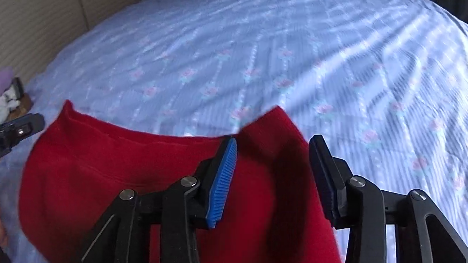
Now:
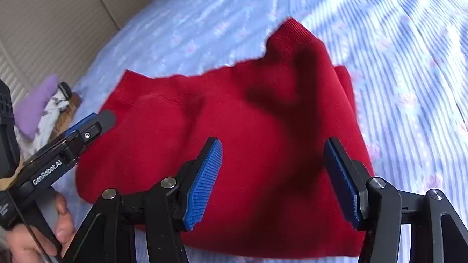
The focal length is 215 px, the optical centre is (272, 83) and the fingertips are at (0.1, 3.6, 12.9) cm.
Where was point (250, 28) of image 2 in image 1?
[220, 84]
